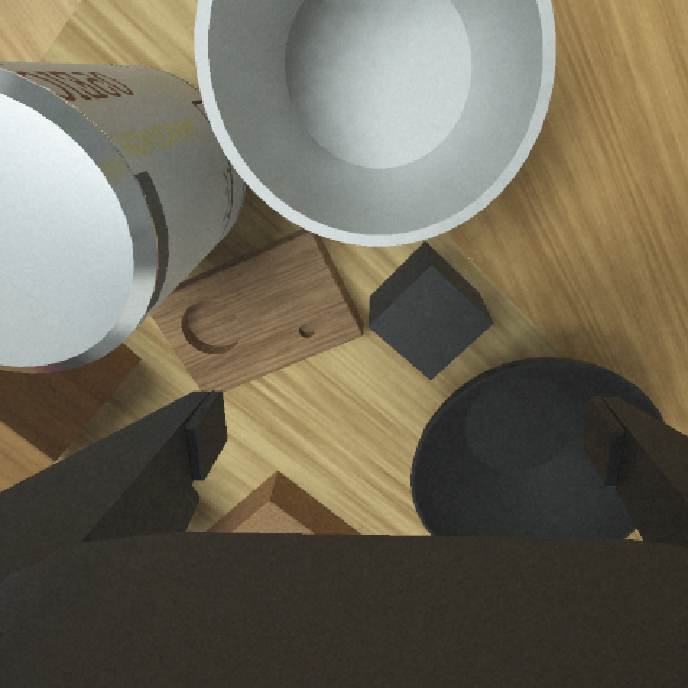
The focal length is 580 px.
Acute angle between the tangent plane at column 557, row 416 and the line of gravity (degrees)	90
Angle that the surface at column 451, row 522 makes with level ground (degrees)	62
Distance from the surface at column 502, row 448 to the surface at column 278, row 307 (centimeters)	13
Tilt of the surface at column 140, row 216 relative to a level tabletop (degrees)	46
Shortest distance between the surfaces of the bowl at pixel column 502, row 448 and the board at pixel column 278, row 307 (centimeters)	5
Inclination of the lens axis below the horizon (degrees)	65
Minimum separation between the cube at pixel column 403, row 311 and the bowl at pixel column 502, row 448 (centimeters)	1
